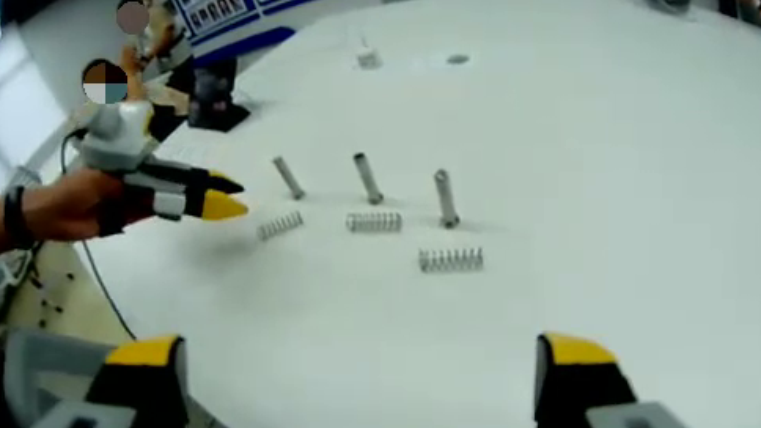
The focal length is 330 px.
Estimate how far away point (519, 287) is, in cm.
21.9
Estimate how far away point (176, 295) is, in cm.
32.4
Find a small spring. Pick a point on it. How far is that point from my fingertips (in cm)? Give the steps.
Where the fingertips would meet: pixel (371, 336), depth ≈ 12.5 cm
Small spring: pixel (436, 260), depth ≈ 25.5 cm
Ahead = object depth − fingertip depth = 25.5 − 12.5 = 13.0 cm
Right of the fingertips ≈ 5.5 cm
Down from the fingertips ≈ -0.2 cm
Total distance = √(ahead² + right² + down²) = √(13.0² + 5.5² + (-0.2)²) = 14.1 cm
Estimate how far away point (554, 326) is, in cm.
18.6
